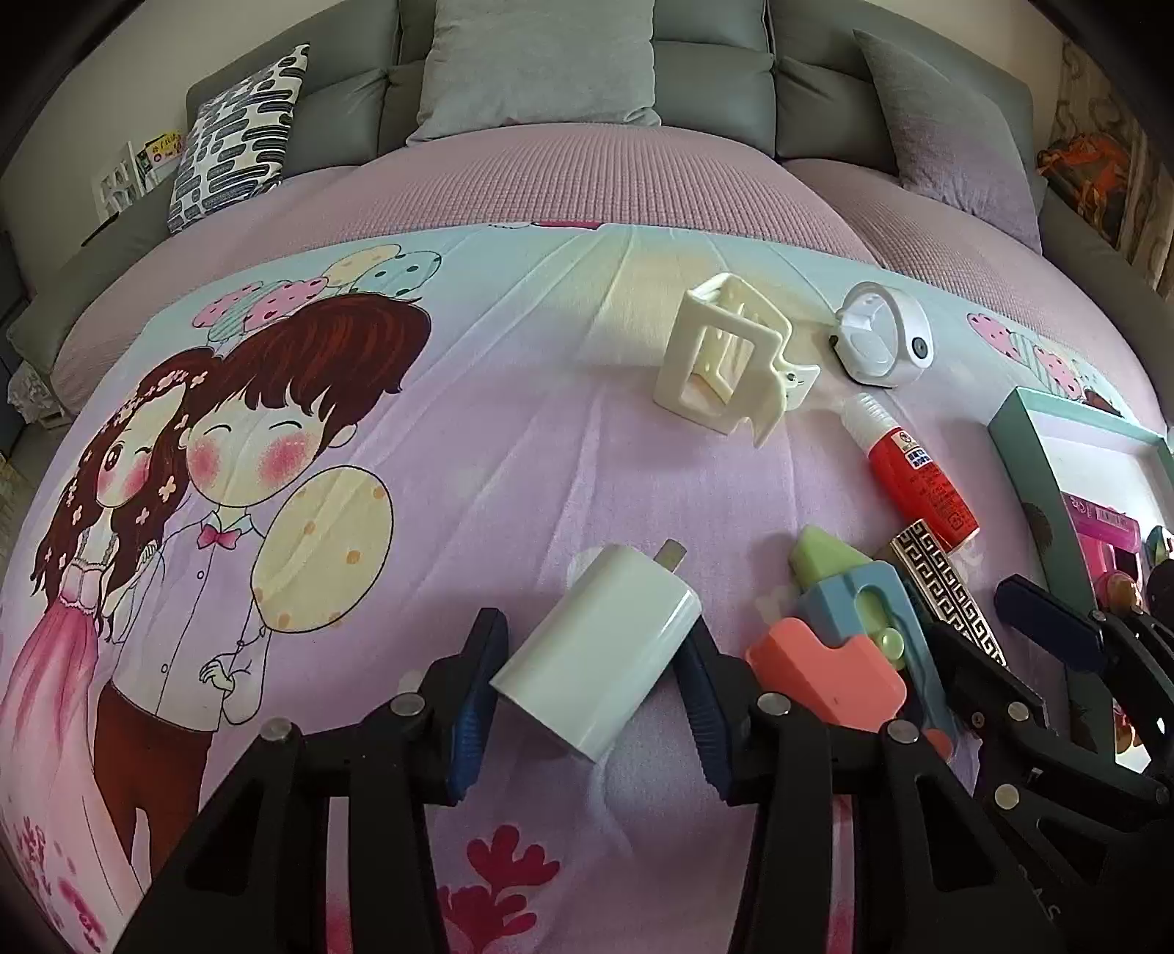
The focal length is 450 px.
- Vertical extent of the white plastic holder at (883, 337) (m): 0.042
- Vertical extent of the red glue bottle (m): 0.016
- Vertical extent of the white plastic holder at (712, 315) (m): 0.050
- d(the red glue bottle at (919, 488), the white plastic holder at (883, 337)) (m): 0.103
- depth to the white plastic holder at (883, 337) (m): 0.185
